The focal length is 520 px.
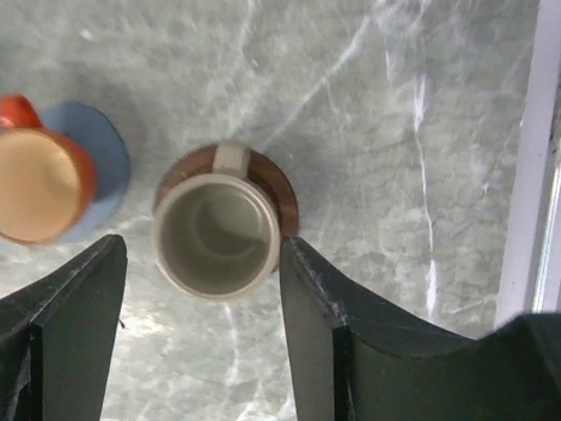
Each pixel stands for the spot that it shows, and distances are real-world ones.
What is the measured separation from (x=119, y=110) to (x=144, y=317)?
0.137 metres

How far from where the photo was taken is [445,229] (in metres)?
0.322

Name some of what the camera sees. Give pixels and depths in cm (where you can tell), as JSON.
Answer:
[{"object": "grey-olive cup", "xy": [217, 232], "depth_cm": 31.6}, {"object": "orange cup", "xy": [30, 184], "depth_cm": 27.0}, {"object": "blue-grey coaster", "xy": [108, 154], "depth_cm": 32.1}, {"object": "dark brown coaster", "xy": [276, 191]}]

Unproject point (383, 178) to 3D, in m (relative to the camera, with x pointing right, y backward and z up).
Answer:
(0.061, -0.319, 0.019)

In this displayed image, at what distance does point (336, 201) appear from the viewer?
0.322 m

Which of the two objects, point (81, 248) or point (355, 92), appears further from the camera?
point (81, 248)

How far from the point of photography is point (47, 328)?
0.263 feet

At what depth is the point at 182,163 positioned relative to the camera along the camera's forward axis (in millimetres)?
318

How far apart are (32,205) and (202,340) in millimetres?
140

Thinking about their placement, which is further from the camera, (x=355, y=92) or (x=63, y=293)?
(x=355, y=92)

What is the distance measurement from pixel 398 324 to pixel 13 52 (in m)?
0.322

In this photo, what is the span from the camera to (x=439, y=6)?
11.84 inches

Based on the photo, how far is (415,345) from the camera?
0.237 ft

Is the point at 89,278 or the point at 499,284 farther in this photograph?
the point at 499,284

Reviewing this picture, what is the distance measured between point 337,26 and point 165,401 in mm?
265

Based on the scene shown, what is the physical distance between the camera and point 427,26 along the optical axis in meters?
0.303

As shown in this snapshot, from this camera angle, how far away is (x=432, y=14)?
0.990 ft

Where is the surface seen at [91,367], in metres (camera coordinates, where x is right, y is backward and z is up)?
(-0.039, -0.106, -0.033)
